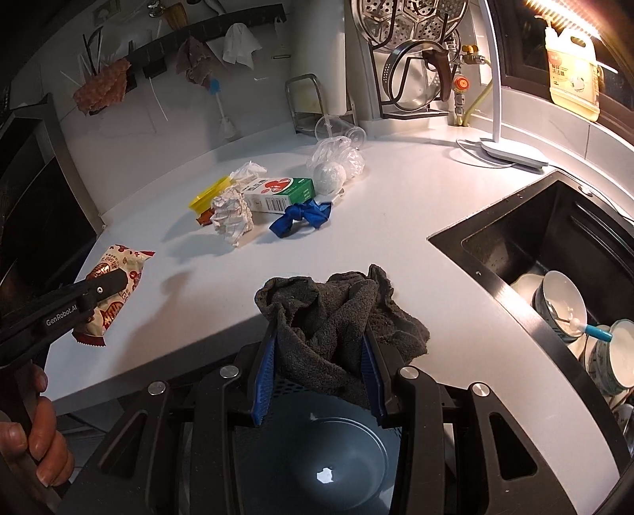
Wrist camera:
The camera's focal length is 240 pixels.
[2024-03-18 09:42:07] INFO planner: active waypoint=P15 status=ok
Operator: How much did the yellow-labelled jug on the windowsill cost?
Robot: Can't tell from the photo
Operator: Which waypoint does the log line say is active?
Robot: P15
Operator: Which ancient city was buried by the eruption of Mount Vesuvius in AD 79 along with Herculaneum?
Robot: Pompeii
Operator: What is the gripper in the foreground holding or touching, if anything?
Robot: A dark grey cloth
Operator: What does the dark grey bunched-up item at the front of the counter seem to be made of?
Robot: It seems to be made of a soft, fuzzy fabric like towelling.
Operator: Looking at this photo, what's the depth of the spot at 302,302 in mm? Number only.
Robot: 123
